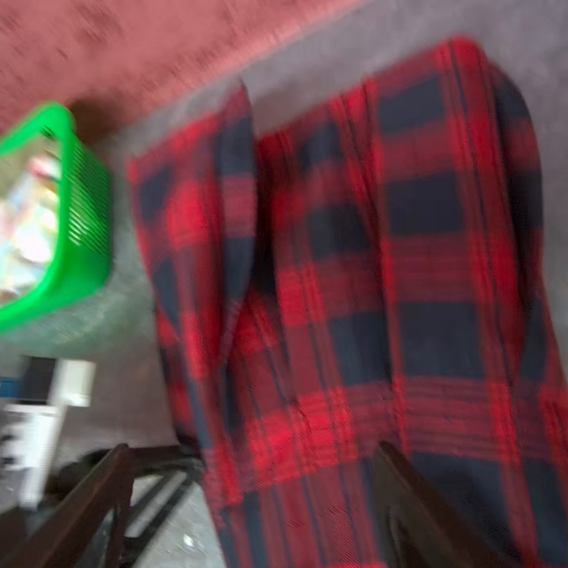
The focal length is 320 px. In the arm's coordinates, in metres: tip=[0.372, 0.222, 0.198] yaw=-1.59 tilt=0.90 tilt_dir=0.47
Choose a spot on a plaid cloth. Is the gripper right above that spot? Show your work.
Plaid cloth: pixel (340, 241)
Spot straight below the gripper: (353, 419)
Offset right in the picture ≈ 0.003 m
Offset up in the picture ≈ 0.112 m
Picture right, in the arm's axes = (cos(yaw), sin(yaw)) = (cos(-1.59), sin(-1.59)) = (-0.019, -1.000)
Picture up, in the arm's axes = (-sin(yaw), cos(yaw)) = (1.000, -0.019)
Move = offset right × picture right + offset up × picture up = 0.003 × (-0.019, -1.000) + 0.112 × (1.000, -0.019) = (0.112, -0.005) m
New position = tip + move = (0.372, 0.222) + (0.112, -0.005) = (0.484, 0.217) m
Length of the move = √(0.112² + (-0.005)²) = 0.112 m
Lined up (within 0.02 m)? 0.112 ≥ 0.02, so no
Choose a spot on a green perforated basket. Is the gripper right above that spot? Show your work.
Green perforated basket: pixel (86, 192)
Spot straight below the gripper: (353, 419)
Offset right in the picture ≈ -0.314 m
Offset up in the picture ≈ 0.246 m
Picture right, in the arm's axes = (cos(yaw), sin(yaw)) = (cos(-1.59), sin(-1.59)) = (-0.019, -1.000)
Picture up, in the arm's axes = (-sin(yaw), cos(yaw)) = (1.000, -0.019)
Move = offset right × picture right + offset up × picture up = -0.314 × (-0.019, -1.000) + 0.246 × (1.000, -0.019) = (0.252, 0.309) m
New position = tip + move = (0.372, 0.222) + (0.252, 0.309) = (0.624, 0.531) m
Length of the move = √(0.252² + 0.309²) = 0.399 m
Lined up (within 0.02 m)? 0.399 ≥ 0.02, so no
